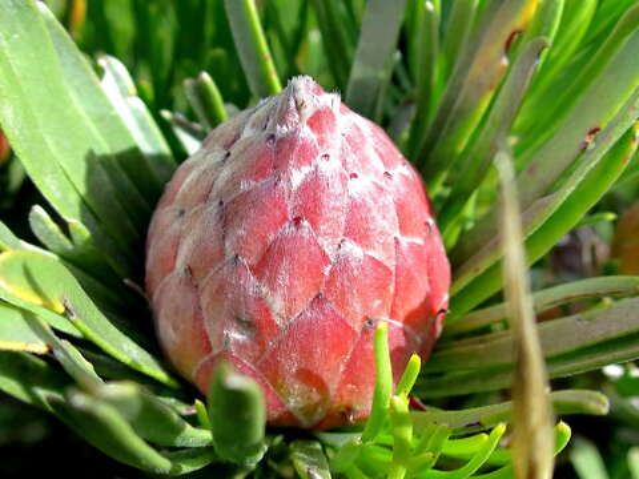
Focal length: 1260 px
For the green leaf at column 490, row 135, the width is 0.2 inches.
The green leaf at column 490, row 135 is at a depth of 7.4 inches.
